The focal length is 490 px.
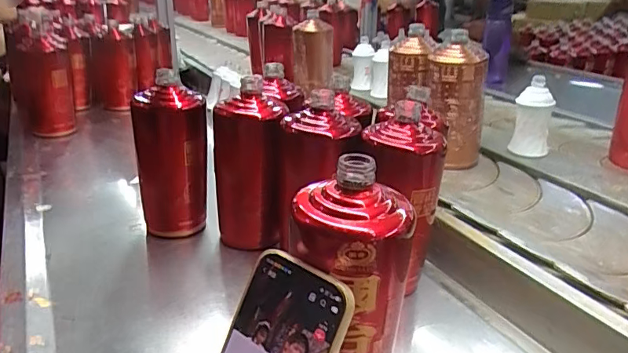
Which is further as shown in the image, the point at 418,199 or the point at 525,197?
the point at 525,197

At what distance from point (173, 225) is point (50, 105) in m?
0.423

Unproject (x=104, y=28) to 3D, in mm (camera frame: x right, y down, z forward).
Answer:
(-401, -284, 935)

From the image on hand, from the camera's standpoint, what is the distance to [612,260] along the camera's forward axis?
1.705 feet

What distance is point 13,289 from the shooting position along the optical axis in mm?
479

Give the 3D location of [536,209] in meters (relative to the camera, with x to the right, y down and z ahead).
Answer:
(0.285, 0.042, 0.624)

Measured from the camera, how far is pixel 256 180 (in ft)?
1.841

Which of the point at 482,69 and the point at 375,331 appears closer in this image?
the point at 375,331

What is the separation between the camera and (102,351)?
1.381ft

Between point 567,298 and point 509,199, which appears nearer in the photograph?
point 567,298

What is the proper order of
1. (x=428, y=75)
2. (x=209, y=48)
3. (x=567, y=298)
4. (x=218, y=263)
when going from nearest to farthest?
(x=567, y=298)
(x=218, y=263)
(x=428, y=75)
(x=209, y=48)

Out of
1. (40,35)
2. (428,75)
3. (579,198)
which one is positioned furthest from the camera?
(40,35)

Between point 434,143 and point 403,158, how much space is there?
33 millimetres

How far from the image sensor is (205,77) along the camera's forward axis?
3.883 ft

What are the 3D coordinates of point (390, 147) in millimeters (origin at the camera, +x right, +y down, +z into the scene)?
(70, -27, 447)

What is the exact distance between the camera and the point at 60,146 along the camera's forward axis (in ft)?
2.644

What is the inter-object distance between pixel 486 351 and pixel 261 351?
30.3 cm

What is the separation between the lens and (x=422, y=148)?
453mm

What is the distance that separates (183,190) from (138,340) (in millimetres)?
178

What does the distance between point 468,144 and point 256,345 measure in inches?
19.34

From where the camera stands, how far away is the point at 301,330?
0.298 metres

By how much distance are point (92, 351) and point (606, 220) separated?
1.880 ft

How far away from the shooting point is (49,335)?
43.1 centimetres
